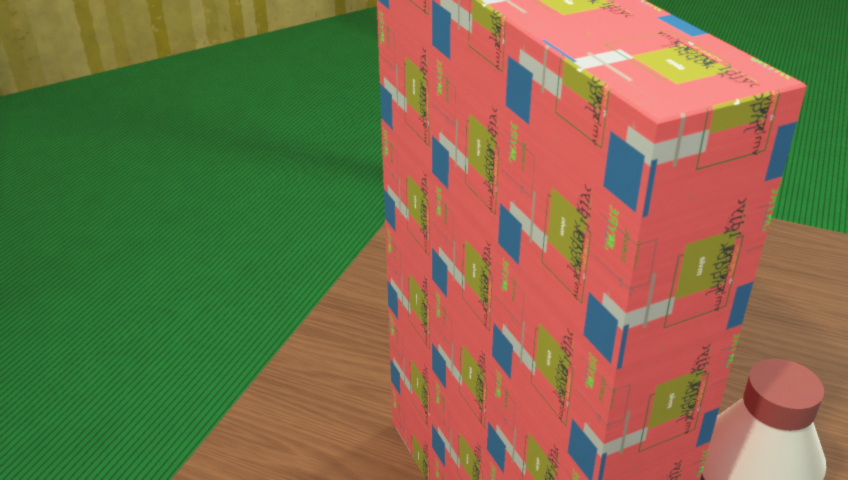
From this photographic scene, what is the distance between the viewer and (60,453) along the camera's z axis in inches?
63.51

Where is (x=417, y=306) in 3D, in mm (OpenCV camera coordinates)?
(-3, 33, 438)

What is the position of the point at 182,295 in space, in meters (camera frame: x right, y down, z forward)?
(-0.550, 0.126, 1.989)

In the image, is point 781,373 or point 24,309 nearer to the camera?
point 781,373

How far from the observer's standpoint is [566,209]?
0.279 meters

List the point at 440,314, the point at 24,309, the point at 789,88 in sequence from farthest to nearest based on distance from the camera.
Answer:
the point at 24,309 → the point at 440,314 → the point at 789,88

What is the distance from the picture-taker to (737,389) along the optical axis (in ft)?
1.838

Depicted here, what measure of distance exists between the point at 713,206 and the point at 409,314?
0.225 meters

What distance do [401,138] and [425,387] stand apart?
0.138 meters

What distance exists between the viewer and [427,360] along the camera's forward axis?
0.445m

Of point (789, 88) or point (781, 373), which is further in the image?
point (781, 373)

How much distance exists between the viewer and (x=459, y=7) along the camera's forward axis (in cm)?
31.2

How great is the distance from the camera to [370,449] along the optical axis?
52.1 centimetres

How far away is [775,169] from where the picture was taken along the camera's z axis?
25.7 cm

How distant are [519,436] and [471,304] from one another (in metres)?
0.058

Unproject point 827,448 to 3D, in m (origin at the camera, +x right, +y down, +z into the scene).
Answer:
(0.240, 0.124, 0.520)

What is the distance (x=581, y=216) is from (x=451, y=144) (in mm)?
91

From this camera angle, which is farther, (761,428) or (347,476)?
(347,476)

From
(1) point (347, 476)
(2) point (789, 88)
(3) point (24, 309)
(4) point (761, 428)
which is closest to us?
(2) point (789, 88)

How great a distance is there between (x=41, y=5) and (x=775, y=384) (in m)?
2.869

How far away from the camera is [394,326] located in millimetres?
483

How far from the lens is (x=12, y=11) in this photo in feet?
8.945

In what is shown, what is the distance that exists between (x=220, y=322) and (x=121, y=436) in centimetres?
35.0
